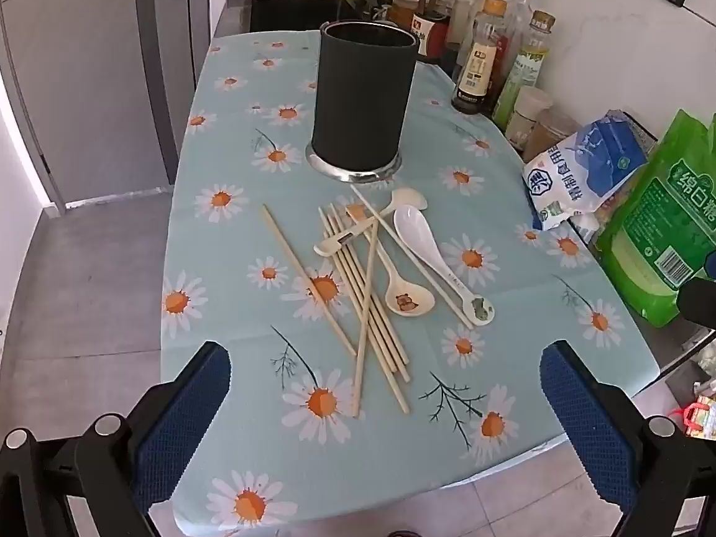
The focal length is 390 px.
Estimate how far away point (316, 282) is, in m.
0.345
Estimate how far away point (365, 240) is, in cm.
38.9
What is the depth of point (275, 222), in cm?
38.5
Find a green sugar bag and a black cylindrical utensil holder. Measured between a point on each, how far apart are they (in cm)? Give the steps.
Green sugar bag: at (706, 192), depth: about 29.4 cm
Black cylindrical utensil holder: at (364, 60), depth: about 34.3 cm
Offset across the image: about 37.2 cm
Depth offset = 34.3 - 29.4 = 4.9 cm
Straight-line distance = sqrt(offset across the image^2 + depth offset^2) = sqrt(37.2^2 + 4.9^2) = 37.5 cm
